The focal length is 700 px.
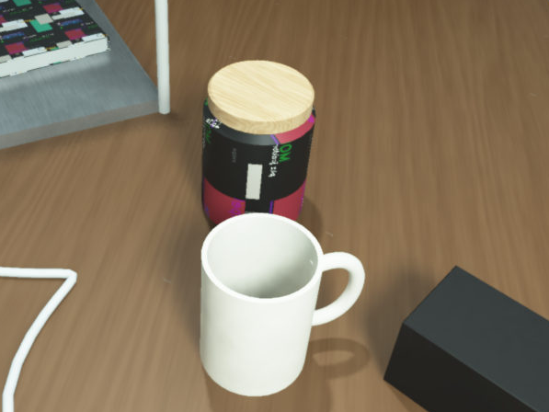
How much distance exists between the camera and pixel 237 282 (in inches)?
18.93

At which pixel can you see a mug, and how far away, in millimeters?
(264, 329), 408 millimeters

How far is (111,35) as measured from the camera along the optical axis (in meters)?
0.744

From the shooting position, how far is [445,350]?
0.418 metres

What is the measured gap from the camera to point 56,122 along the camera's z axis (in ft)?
2.055

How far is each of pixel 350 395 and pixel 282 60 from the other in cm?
41.4

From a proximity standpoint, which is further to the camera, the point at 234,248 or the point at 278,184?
the point at 278,184

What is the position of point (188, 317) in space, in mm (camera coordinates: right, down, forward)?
(-61, 80, 498)

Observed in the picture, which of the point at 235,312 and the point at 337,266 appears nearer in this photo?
the point at 235,312

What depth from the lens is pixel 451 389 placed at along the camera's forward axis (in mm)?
431

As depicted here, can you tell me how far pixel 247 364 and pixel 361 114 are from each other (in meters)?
0.343

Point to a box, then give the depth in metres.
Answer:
[485,362], 0.413 metres

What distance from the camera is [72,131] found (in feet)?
2.101

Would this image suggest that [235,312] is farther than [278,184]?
No

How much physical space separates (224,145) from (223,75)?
0.180ft

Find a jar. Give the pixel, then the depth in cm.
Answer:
[256, 141], 49.4 cm

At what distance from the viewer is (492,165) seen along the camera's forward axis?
0.656m

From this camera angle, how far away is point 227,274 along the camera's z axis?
0.469 m

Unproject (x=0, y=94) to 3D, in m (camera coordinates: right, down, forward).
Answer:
(-0.257, -0.105, 0.651)

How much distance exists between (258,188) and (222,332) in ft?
0.445
